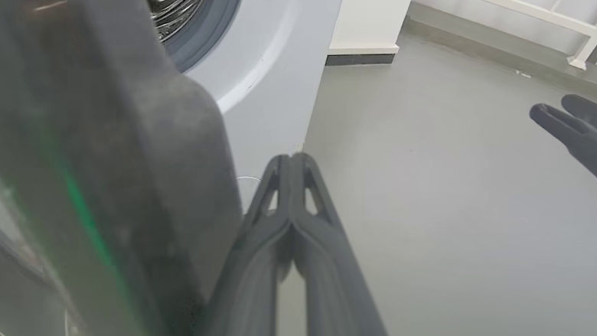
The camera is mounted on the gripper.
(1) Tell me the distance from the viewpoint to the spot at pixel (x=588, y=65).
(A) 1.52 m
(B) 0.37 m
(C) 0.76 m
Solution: A
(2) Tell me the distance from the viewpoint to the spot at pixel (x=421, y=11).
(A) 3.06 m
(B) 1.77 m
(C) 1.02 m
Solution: B
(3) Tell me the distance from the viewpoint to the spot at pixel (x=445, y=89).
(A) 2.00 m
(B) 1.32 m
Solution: B
